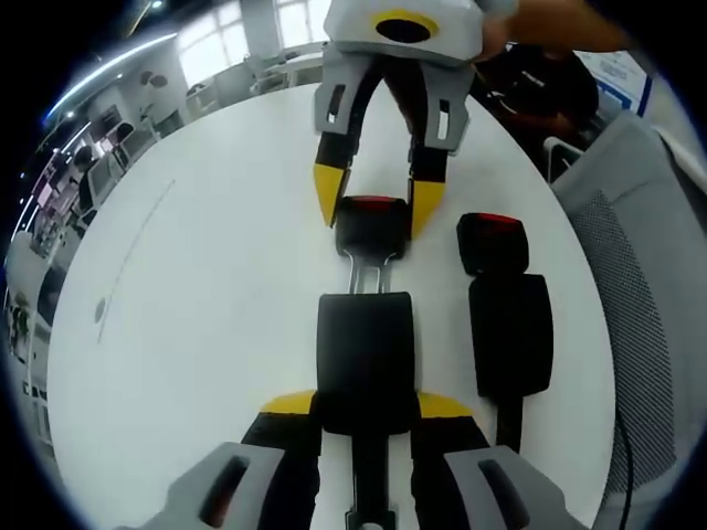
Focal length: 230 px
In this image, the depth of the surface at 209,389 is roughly 0.13 m.
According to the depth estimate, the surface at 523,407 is 0.12 m from the camera.
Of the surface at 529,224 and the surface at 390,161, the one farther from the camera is the surface at 390,161.
